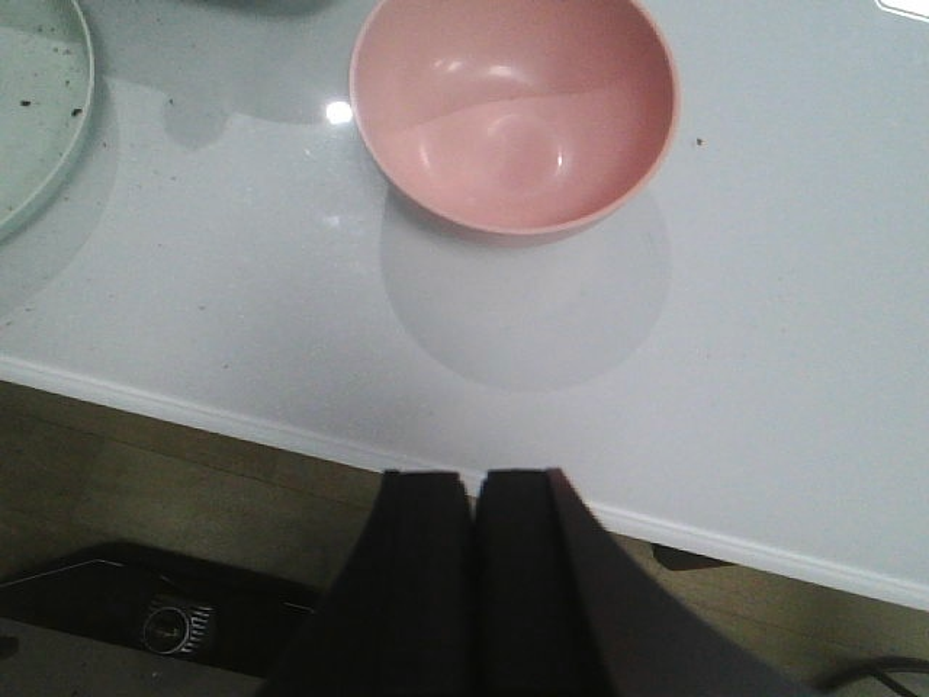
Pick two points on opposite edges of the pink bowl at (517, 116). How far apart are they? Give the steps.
Real span ≈ 12.9 cm
Opposite edges: (356, 116), (674, 116)
Apparent span = 674 - 356 = 318 px
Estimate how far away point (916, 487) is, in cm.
31.4
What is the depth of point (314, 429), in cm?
30.7
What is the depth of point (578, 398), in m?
0.317
